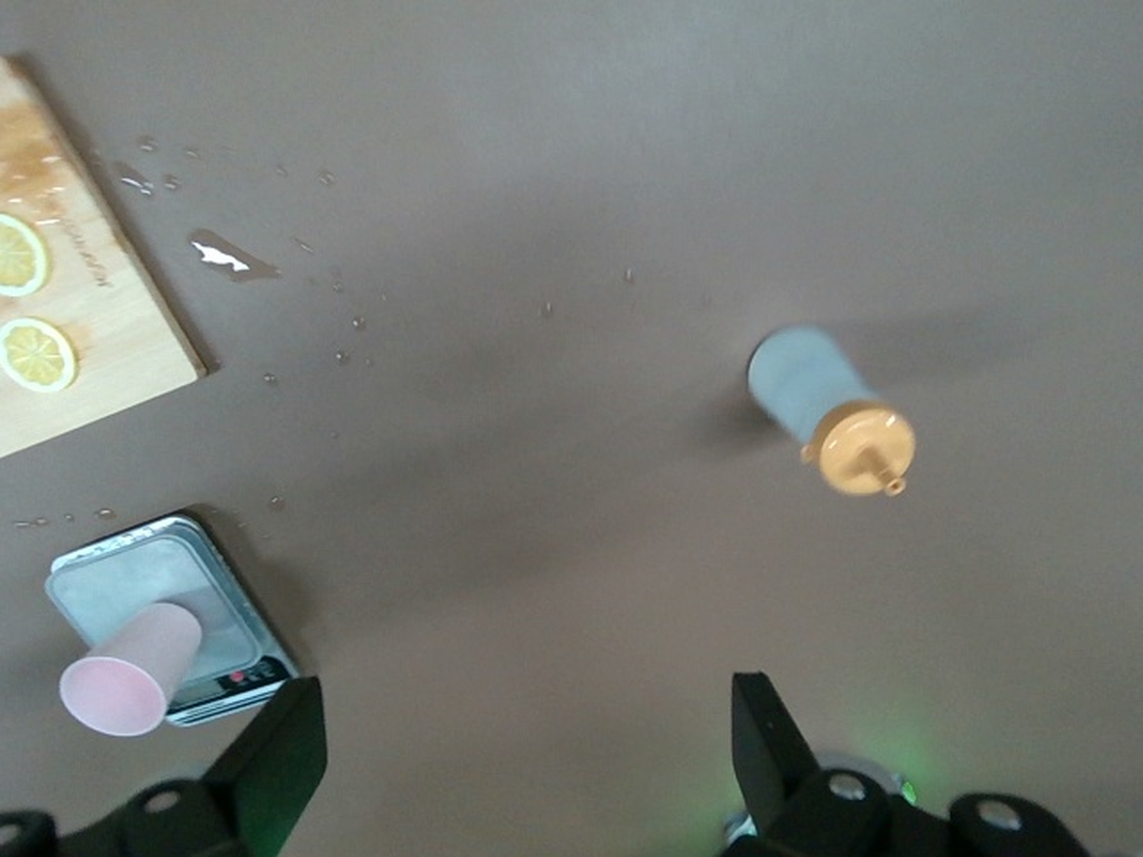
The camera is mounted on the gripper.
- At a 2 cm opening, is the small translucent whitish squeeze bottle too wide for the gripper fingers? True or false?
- True.
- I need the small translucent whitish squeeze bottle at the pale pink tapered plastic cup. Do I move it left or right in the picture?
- Left.
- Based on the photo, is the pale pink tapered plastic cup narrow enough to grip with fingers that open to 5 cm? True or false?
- False.
